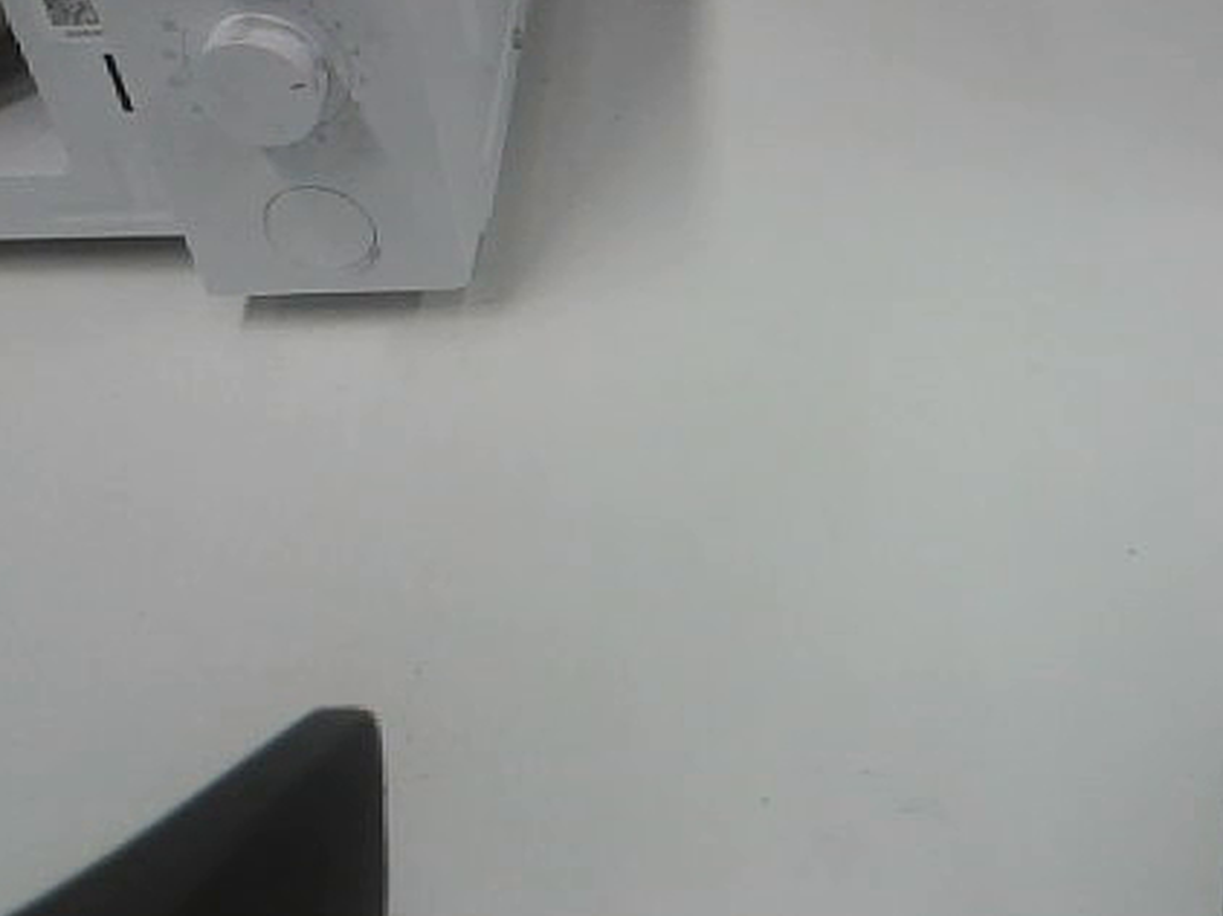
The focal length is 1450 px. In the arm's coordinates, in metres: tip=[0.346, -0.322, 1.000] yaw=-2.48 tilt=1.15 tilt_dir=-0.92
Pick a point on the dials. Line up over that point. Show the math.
Dials: at (268, 73)
Going straight down, the gripper lands: below the image
Offset right in the image ~ -0.152 m
Offset up in the image ~ 0.316 m
Image right, in the arm's axes = (cos(yaw), sin(yaw)) = (cos(-2.48), sin(-2.48)) = (-0.789, -0.614)
Image up, in the arm's axes = (-sin(yaw), cos(yaw)) = (0.614, -0.789)
Move = offset right * image right + offset up * image up = -0.152 * (-0.789, -0.614) + 0.316 * (0.614, -0.789) = (0.314, -0.156) m
New position = tip + move = (0.346, -0.322) + (0.314, -0.156) = (0.660, -0.478) m
Distance to move = sqrt(0.314**2 + (-0.156)**2) = 0.351 m
Lined up to begin with (within 0.02 m)? 0.351 >= 0.02, so no
